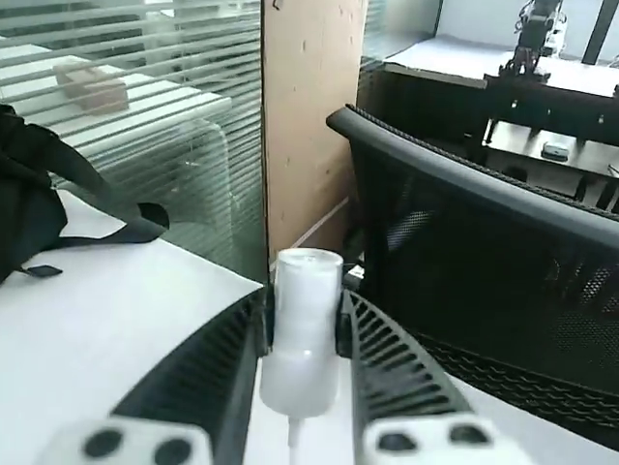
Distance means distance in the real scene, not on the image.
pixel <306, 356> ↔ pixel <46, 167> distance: 0.469 meters
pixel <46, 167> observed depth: 0.482 meters
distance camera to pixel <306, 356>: 0.135 meters
